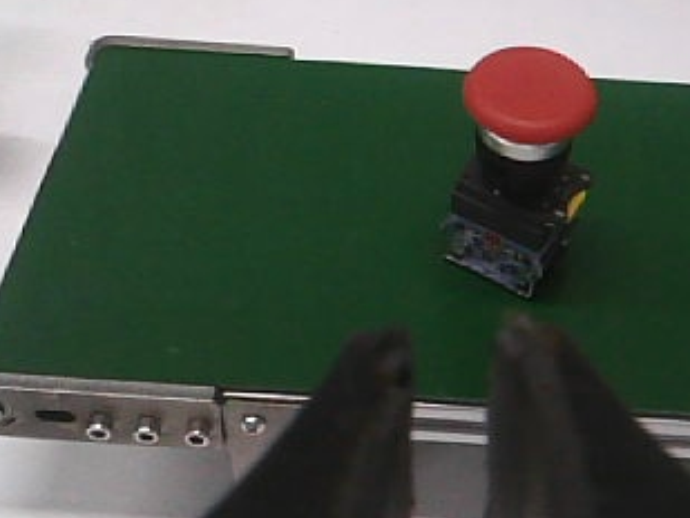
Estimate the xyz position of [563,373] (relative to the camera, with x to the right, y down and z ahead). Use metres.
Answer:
(0.021, 0.011, 0.104)

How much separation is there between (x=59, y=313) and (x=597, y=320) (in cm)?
16.6

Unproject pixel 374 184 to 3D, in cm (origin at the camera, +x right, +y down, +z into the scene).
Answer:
(1.0, -2.6, 38.2)

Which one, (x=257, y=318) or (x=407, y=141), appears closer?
(x=257, y=318)

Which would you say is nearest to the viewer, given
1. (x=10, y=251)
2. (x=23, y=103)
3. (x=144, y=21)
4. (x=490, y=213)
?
(x=490, y=213)

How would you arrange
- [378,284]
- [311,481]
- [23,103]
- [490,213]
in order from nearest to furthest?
[311,481], [490,213], [378,284], [23,103]

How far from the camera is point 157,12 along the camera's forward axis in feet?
1.809

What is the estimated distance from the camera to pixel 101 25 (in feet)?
1.787

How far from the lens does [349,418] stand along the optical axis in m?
0.098

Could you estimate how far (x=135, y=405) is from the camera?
332 mm

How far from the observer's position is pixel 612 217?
0.371 m

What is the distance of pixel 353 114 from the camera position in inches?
15.92

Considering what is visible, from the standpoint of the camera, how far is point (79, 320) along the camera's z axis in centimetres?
34.7

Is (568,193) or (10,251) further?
(10,251)

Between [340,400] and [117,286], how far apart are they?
0.865 ft

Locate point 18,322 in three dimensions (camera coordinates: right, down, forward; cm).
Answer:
(-9.8, 1.8, 34.8)

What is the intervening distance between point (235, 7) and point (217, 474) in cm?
25.6

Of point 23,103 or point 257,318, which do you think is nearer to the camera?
point 257,318

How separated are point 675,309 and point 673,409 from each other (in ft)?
0.121

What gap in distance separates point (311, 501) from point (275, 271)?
275mm

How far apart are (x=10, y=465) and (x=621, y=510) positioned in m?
0.347

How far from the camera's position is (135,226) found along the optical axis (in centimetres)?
37.1

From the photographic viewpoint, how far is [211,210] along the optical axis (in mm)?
375
